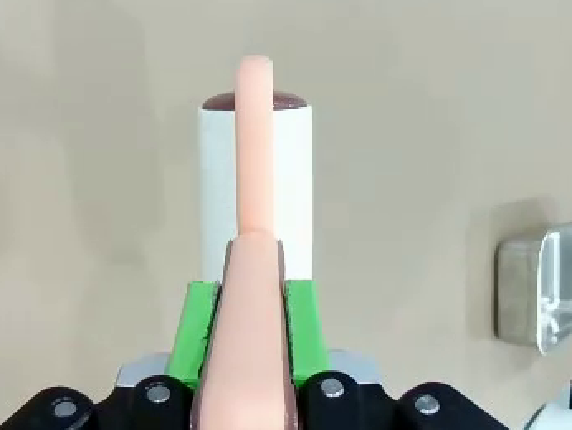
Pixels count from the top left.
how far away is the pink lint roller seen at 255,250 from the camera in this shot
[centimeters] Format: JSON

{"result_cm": 15.7}

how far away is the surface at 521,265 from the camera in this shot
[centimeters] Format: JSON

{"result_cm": 56.5}

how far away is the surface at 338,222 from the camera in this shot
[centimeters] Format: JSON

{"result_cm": 43.0}

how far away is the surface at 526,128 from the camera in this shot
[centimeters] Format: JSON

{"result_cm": 64.2}

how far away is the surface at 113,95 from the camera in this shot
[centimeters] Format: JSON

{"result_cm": 30.9}

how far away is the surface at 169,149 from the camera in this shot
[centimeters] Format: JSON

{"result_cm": 33.4}

